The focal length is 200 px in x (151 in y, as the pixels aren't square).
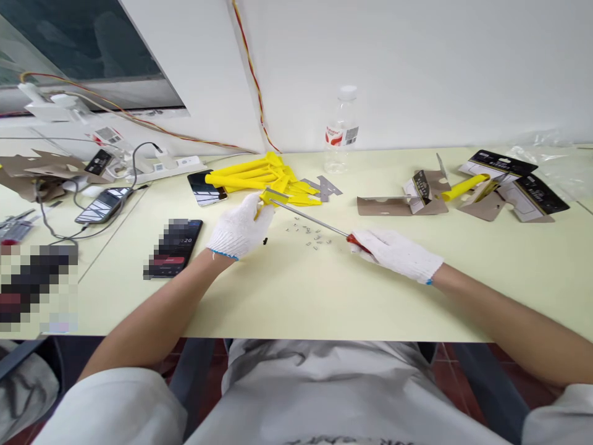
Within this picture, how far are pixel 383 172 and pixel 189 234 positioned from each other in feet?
1.717

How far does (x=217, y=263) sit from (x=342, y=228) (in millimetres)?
251

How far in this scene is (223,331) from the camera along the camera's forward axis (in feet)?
1.019

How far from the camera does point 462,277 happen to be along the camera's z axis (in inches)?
9.87

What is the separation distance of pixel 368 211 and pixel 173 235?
0.417 m

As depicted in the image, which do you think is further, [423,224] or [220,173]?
[220,173]

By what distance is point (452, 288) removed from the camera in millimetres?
246

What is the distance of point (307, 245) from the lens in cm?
39.0

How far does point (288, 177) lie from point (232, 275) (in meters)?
0.324

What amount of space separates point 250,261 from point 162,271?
0.162 m

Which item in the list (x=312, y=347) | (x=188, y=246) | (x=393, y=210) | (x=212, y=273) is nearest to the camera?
(x=212, y=273)

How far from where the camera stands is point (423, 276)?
0.256 metres

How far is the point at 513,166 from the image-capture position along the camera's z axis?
0.432 meters

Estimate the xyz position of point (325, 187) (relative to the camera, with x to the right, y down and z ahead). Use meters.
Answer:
(0.072, -0.116, 0.497)

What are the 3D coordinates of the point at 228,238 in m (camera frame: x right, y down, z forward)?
(-0.101, 0.032, 0.291)

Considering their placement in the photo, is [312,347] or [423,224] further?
[423,224]

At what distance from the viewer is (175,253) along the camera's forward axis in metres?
0.384

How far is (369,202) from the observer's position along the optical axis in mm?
463

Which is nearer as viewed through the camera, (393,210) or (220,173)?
(393,210)

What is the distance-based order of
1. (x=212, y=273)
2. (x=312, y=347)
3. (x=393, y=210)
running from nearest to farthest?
(x=212, y=273) < (x=312, y=347) < (x=393, y=210)

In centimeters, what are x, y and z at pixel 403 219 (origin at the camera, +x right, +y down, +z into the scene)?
(22.7, -0.7, 41.7)

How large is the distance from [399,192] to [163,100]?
746 mm

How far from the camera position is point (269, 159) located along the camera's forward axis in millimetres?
530
